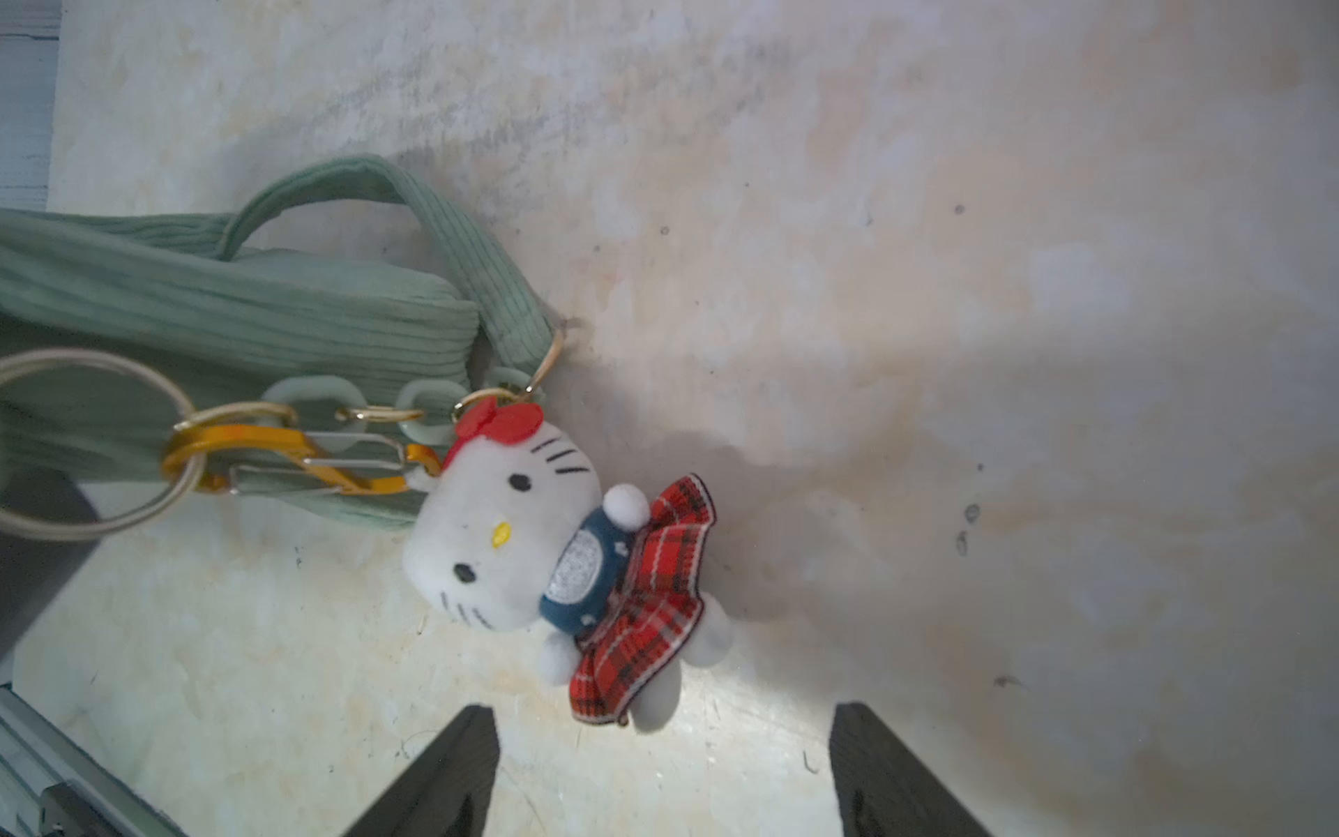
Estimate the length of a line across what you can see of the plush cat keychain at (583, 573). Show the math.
True size ≈ 8.3 cm
Edge pixels: (424, 503), (731, 639)
Size in the image = sqrt((731 - 424)^2 + (639 - 503)^2) = 336 px
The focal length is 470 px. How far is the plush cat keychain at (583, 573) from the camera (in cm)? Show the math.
Depth = focal length * true size / size in the image = 470 * 8.3 / 336 = 11.6 cm
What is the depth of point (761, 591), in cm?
13.0
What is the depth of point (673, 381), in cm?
14.3
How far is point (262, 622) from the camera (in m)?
0.238
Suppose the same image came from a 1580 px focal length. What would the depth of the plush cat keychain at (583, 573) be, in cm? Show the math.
Depth = focal length * true size / size in the image = 1580 * 8.3 / 336 = 39.0 cm
